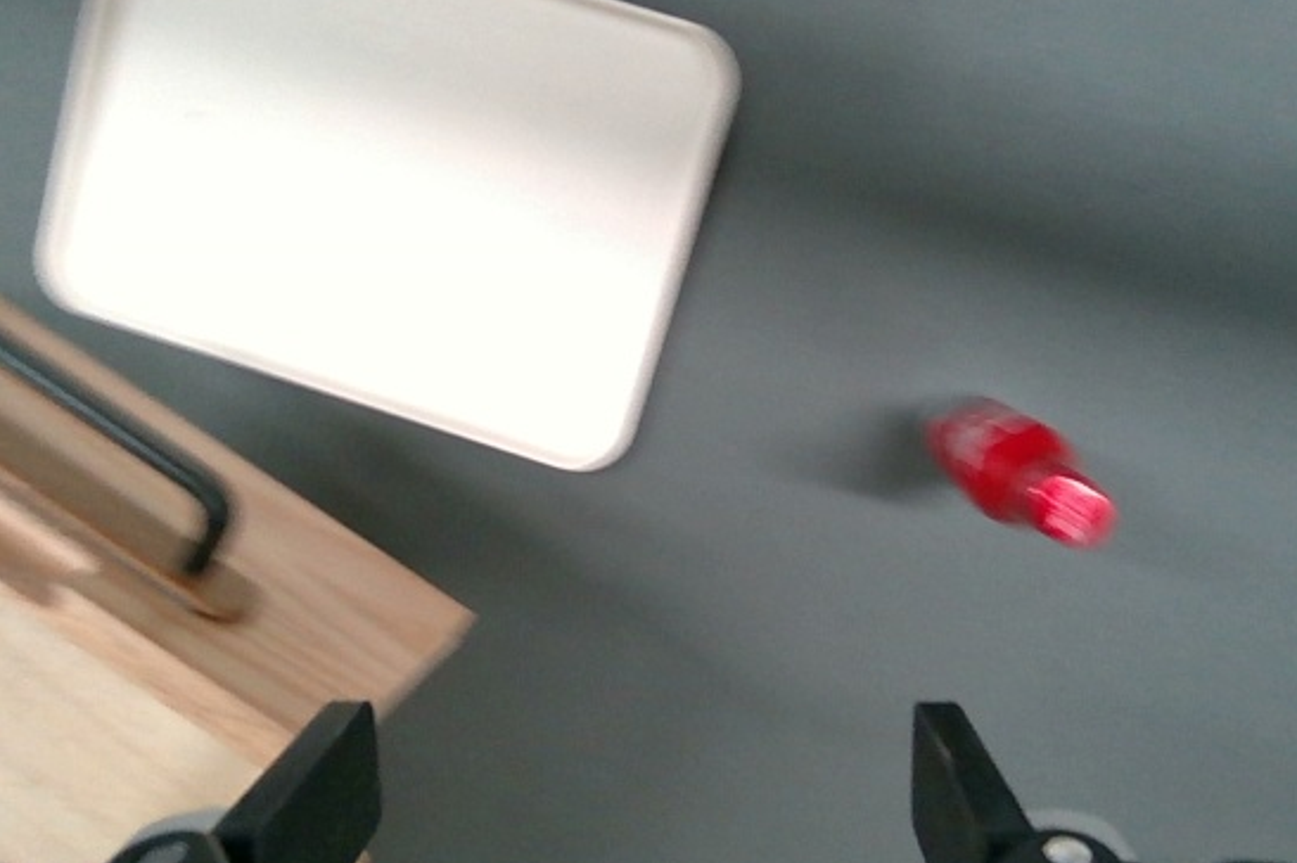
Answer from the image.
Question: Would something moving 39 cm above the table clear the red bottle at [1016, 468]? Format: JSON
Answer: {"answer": true}

